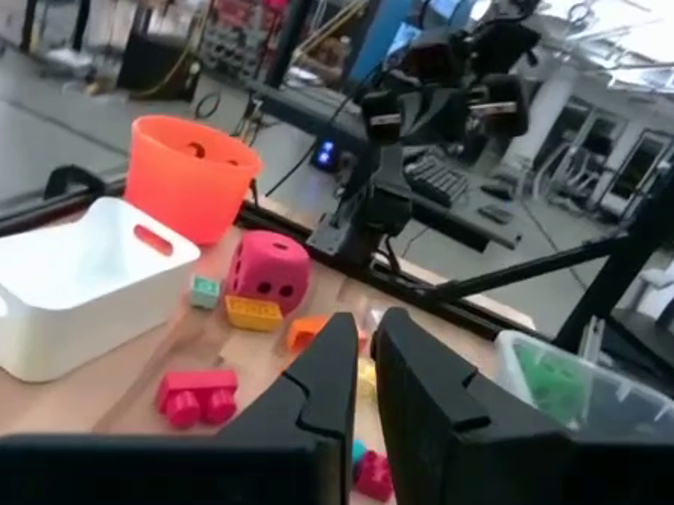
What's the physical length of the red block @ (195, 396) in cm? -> 6.5 centimeters
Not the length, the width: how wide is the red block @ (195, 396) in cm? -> 3.9 centimeters
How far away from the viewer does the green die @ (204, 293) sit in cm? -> 55.9 centimeters
